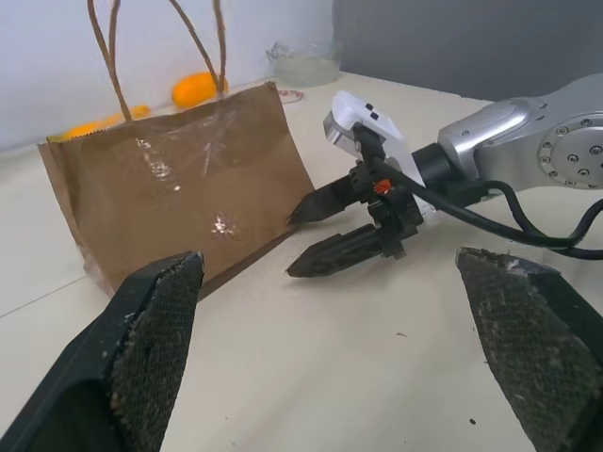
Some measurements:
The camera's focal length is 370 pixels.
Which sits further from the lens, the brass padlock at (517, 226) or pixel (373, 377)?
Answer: No brass padlock in view, so I can't say.
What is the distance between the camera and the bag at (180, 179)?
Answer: 27.8 cm
